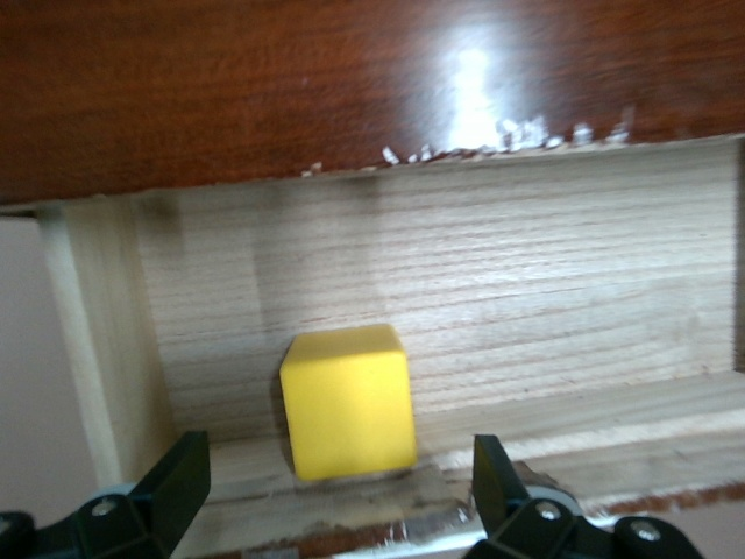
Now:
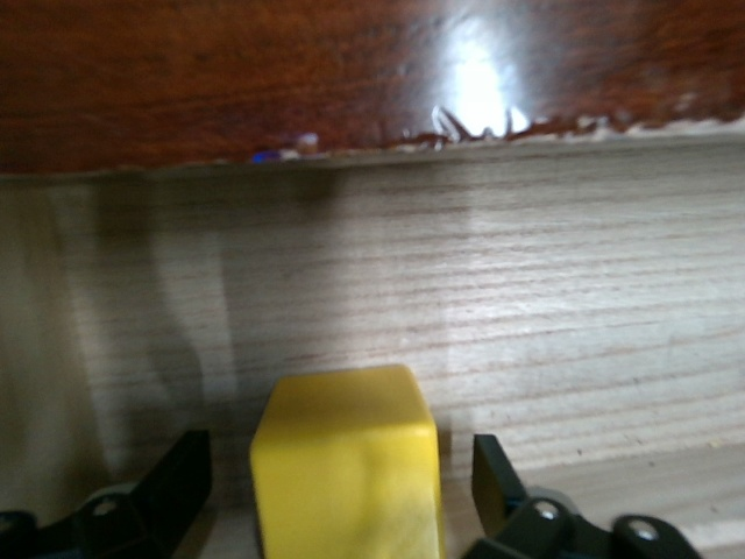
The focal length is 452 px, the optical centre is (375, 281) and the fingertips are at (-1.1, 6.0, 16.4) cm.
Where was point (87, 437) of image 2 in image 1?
[157, 382]
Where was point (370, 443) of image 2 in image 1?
[361, 364]
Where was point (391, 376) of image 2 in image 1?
[379, 331]
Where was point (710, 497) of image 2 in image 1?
[616, 414]
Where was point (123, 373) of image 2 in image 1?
[182, 333]
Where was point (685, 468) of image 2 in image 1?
[605, 398]
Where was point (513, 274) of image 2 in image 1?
[468, 254]
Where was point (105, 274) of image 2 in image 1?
[169, 260]
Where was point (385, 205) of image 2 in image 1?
[371, 206]
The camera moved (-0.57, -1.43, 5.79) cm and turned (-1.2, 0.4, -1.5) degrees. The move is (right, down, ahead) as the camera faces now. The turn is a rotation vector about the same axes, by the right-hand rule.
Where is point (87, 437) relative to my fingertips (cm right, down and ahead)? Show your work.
In image 1: (157, 382)
Lens distortion: small
Without the rotation = (157, 382) rotated by (1.2, -0.4, 1.5) degrees = (152, 367)
Shift in y = 367 - 437 = -70 px
Pixels from centre = 367 - 281 = 86 px
Depth = (focal length × move down - pixels from centre × move ahead) / shift = (452 × (-1.43) - 86 × 5.79) / (-70) = (-646.36 - 497.94) / (-70) = -1144.3 / (-70) = 16.3 cm
Right of the camera = (x - centre x) × depth / focal length = (87 - 375) × 16.3 / 452 = -10.4 cm
Down from the camera = (y - centre y) × depth / focal length = (437 - 281) × 16.3 / 452 = 5.6 cm
Offset = (right, down, depth) - fingertips = (-10.4, 5.6, 16.3) - (-1.1, 6.0, 16.4) = (-9.3, -0.4, -0.1) cm
Is that point where the fingertips would close? no
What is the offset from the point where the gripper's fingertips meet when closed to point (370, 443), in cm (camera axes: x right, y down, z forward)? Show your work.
In image 1: (361, 364)
Lens distortion: small
Without the rotation = (361, 364) rotated by (1.2, -0.4, 1.5) degrees = (356, 354)
Shift in y = 354 - 443 = -89 px
Pixels from centre = 354 - 281 = 73 px
Depth = (focal length × move down - pixels from centre × move ahead) / shift = (452 × (-1.43) - 73 × 5.79) / (-89) = (-646.36 - 422.67) / (-89) = -1069.03 / (-89) = 12.0 cm
Right of the camera = (x - centre x) × depth / focal length = (370 - 375) × 12.0 / 452 = -0.1 cm
Down from the camera = (y - centre y) × depth / focal length = (443 - 281) × 12.0 / 452 = 4.3 cm
Offset = (right, down, depth) - fingertips = (-0.1, 4.3, 12.0) - (-1.1, 6.0, 16.4) = (1.0, -1.7, -4.4) cm
Is that point where the fingertips would close? no
